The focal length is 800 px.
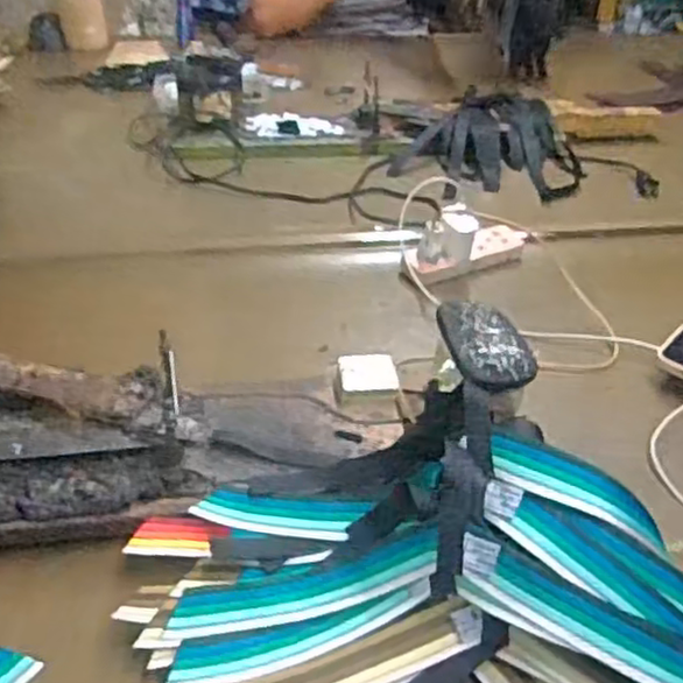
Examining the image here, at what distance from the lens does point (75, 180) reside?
1.11 metres

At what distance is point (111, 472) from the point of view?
589 mm

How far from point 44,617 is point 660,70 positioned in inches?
58.14

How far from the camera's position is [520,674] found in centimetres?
49.4

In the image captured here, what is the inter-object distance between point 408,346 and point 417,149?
0.49m

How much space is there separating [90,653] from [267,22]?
4.969 feet

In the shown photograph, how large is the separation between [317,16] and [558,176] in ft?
2.72

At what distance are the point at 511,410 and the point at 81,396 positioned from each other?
1.070 ft

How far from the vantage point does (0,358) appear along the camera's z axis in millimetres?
649

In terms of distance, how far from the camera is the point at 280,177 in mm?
1127

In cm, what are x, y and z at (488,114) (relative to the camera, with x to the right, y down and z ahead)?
(21.3, -31.9, 117.9)

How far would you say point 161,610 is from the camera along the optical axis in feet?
1.68

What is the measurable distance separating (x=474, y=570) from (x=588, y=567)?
0.262 feet

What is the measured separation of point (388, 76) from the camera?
5.713 feet

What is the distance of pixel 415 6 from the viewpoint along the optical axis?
160.6cm

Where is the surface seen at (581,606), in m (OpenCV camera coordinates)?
(0.150, 0.167, 0.484)

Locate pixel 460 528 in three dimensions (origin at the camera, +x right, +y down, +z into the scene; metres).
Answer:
(0.073, 0.116, 0.479)

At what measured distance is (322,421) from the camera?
0.66 metres
